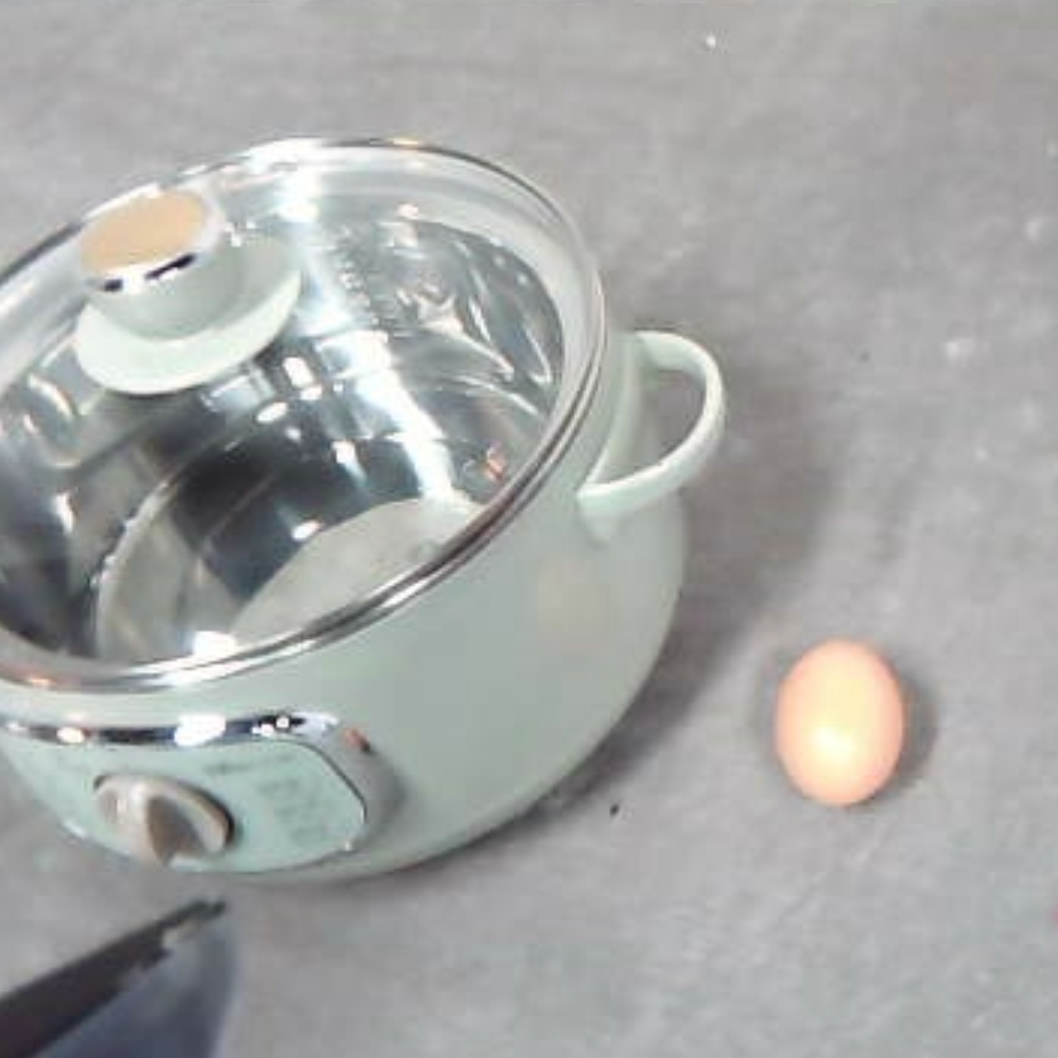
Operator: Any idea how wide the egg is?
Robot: 0.044 m or so.
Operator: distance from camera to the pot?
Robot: Roughly 0.520 m.
